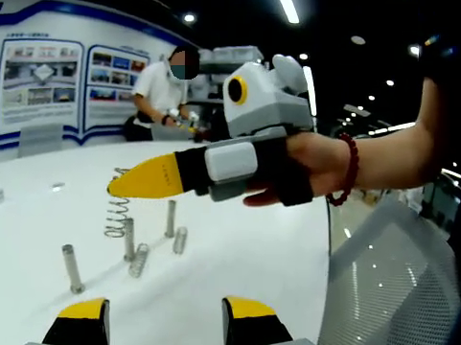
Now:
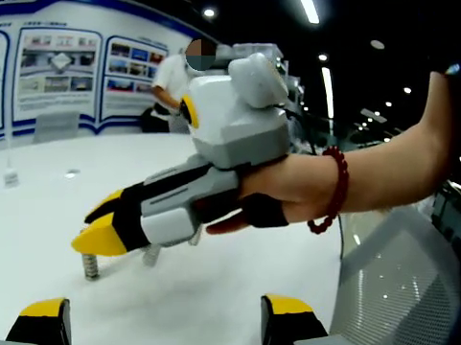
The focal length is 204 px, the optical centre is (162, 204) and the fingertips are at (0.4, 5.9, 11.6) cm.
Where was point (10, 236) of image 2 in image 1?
out of view
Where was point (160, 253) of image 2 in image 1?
[146, 262]
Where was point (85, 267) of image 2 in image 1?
[71, 282]
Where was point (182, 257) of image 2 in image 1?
[169, 263]
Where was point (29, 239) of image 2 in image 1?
[18, 255]
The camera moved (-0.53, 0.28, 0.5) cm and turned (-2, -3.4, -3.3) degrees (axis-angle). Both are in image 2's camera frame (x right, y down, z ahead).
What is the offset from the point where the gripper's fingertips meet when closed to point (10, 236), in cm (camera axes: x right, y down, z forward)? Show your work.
Match in image 1: out of view, so can't triangulate
Estimated depth ≈ 23.7 cm
Right of the camera ≈ -22.5 cm
Down from the camera ≈ 4.7 cm
Offset = (right, down, depth) - fingertips = (-22.5, 4.7, 23.7) - (0.4, 5.9, 11.6) = (-22.9, -1.2, 12.1) cm
Between the fingers? no
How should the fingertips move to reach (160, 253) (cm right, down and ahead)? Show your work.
Match in image 1: (146, 262)
Lens distortion: small
Without the rotation = (146, 262) rotated by (2, 3.4, 3.3) degrees = (155, 254)
Shift in x = 155 - 160 = -5 px, too small to triangulate
Estimated depth ≈ 25.3 cm
Right of the camera = (x - centre x) × depth / focal length = (160 - 162) × 25.3 / 204 = -0.2 cm
Down from the camera = (y - centre y) × depth / focal length = (253 - 204) × 25.3 / 204 = 6.1 cm
Offset = (right, down, depth) - fingertips = (-0.2, 6.1, 25.3) - (0.4, 5.9, 11.6) = (-0.6, 0.2, 13.7) cm
Between the fingers? no
